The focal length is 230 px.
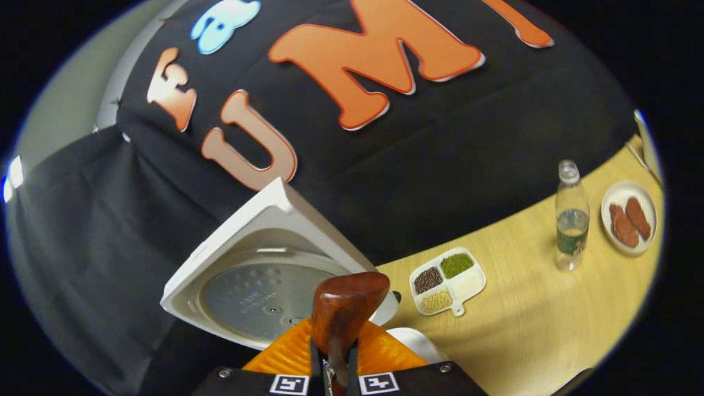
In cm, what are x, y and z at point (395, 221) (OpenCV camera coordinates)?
(11.5, 7.0, 57.3)

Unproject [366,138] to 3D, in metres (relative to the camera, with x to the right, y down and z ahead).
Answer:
(0.032, -0.147, 0.461)

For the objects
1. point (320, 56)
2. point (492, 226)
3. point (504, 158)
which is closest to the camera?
point (320, 56)

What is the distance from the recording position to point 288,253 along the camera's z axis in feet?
0.534

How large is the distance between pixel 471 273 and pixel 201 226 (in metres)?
0.803

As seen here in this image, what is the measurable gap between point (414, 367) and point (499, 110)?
51.9cm

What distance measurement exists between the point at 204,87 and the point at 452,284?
794mm

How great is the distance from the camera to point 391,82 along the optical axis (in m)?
0.386

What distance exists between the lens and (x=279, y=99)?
0.425 m

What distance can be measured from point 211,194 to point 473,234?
2.418ft

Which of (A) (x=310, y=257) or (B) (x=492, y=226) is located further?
(B) (x=492, y=226)

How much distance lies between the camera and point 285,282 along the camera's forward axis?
18.5 centimetres

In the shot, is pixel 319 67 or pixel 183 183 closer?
pixel 319 67

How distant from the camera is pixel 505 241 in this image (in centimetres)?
41.9

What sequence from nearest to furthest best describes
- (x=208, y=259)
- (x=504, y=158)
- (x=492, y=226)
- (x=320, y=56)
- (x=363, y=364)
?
(x=363, y=364), (x=208, y=259), (x=320, y=56), (x=504, y=158), (x=492, y=226)

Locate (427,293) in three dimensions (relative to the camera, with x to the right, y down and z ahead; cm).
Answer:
(18.0, 24.1, 44.2)

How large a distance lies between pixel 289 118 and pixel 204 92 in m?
0.258

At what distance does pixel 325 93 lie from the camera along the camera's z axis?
1.351ft

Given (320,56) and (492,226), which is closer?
(320,56)

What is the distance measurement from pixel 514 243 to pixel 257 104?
2.247 ft

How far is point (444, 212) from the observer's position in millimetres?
540

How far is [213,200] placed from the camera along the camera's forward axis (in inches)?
21.99

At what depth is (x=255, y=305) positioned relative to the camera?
19.5cm
